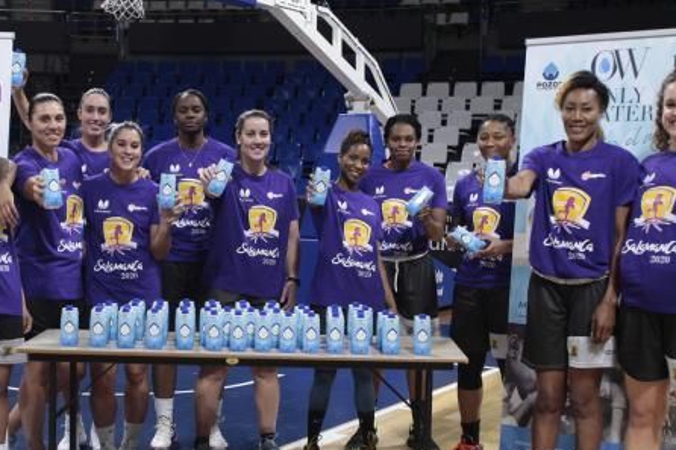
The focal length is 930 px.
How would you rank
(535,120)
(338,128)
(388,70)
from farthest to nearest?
(388,70)
(338,128)
(535,120)

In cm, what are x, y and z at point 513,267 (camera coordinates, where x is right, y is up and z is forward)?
(84, -21, 454)

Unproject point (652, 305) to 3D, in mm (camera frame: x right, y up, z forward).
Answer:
(1197, -310, 3619)

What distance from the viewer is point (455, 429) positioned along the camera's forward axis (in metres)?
5.88

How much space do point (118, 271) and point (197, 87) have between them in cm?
1305

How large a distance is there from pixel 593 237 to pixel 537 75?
104cm

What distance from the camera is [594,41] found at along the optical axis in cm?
447

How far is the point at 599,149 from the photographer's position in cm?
395

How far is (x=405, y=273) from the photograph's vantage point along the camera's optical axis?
5.06 m

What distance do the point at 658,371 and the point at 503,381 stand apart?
1.12 m

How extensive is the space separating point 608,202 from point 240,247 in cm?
178

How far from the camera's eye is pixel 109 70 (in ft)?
58.1

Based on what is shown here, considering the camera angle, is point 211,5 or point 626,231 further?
point 211,5

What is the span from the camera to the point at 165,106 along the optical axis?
53.5ft

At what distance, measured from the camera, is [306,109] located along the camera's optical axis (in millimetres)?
16141

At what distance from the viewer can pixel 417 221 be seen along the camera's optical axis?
4948 mm

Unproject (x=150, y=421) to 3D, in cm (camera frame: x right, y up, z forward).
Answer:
(-116, -122, 561)

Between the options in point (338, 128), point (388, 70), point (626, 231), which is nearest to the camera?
point (626, 231)

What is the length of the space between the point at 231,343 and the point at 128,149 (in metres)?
1.14

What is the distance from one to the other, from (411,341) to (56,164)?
187cm

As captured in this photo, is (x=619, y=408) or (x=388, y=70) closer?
(x=619, y=408)

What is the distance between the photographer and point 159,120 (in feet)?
52.3

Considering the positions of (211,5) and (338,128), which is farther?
(211,5)
